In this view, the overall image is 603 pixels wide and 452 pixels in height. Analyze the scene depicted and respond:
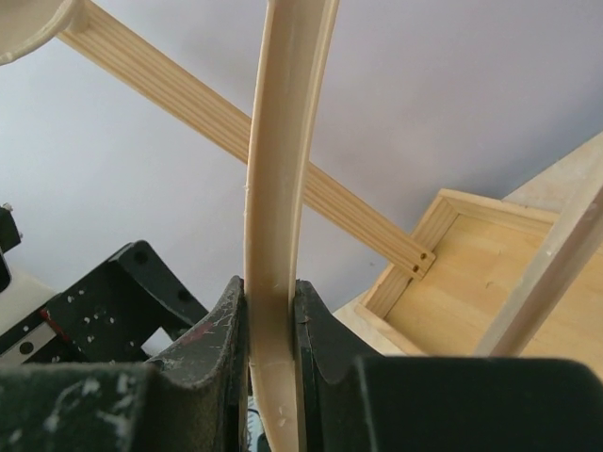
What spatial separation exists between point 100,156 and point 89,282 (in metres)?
0.44

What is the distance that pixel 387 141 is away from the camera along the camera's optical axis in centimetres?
59.5

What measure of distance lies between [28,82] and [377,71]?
0.46 metres

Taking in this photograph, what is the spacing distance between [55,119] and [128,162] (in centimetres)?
11.0

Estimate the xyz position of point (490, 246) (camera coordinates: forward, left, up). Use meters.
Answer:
(0.571, -0.262, -0.028)

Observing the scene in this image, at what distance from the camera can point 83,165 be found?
593 mm

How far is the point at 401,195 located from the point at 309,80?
57.9 centimetres

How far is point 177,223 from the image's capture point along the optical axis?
26.12 inches

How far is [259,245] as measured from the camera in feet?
0.37

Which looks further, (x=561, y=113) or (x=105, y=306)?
(x=561, y=113)

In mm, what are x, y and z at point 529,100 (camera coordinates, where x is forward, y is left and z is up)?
(569, -315, 174)

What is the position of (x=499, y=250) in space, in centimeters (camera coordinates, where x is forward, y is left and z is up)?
(55.7, -26.8, -3.3)

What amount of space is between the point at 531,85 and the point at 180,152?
1.622ft

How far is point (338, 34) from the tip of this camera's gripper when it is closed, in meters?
0.44

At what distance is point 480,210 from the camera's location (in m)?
0.58

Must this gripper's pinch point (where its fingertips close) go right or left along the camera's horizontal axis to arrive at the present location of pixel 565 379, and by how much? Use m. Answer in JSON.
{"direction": "right", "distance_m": 0.030}

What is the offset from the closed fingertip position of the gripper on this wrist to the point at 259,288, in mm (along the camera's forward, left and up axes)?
(-30, 4, 3)

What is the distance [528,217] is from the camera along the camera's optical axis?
503mm

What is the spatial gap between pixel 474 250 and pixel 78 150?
0.59 meters

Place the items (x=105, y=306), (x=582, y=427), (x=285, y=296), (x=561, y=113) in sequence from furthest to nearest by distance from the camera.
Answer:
(x=561, y=113)
(x=105, y=306)
(x=285, y=296)
(x=582, y=427)

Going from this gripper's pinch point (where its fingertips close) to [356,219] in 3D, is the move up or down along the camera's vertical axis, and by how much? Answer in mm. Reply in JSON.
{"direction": "up", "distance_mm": 30}

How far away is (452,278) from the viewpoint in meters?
0.59

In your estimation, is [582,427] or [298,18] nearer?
[582,427]

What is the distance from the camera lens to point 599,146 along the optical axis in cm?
53.6

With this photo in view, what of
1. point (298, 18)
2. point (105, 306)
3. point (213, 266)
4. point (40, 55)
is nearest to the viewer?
point (298, 18)

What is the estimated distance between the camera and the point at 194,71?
0.52 metres

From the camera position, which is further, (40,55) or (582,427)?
(40,55)
